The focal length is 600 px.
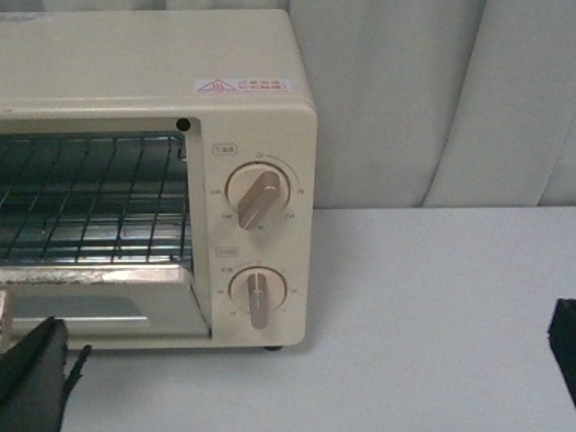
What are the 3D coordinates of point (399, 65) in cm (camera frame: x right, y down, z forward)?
(9.5, -13.0, 51.9)

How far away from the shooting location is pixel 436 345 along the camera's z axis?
0.468 metres

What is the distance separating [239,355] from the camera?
0.445 meters

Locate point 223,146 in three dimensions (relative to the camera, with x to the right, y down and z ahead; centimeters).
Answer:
(-3.6, -3.8, 32.7)

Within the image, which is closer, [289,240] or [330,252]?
[289,240]

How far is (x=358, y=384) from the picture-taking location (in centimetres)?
43.1

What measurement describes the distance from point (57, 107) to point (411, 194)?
390 millimetres

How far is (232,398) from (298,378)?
0.050 m

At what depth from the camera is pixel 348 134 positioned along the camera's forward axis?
55.7 cm

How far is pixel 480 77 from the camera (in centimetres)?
51.2

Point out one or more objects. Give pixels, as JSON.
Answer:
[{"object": "oven", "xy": [26, 68]}]

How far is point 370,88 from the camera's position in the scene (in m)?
0.529

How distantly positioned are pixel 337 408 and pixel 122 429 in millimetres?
143

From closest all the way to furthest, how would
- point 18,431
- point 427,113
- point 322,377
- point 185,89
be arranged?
point 18,431, point 185,89, point 322,377, point 427,113

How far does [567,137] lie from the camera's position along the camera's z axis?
57.5 centimetres

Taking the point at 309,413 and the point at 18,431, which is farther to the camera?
the point at 309,413

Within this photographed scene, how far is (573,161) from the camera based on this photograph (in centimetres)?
59.6

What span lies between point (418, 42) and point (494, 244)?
0.203 meters
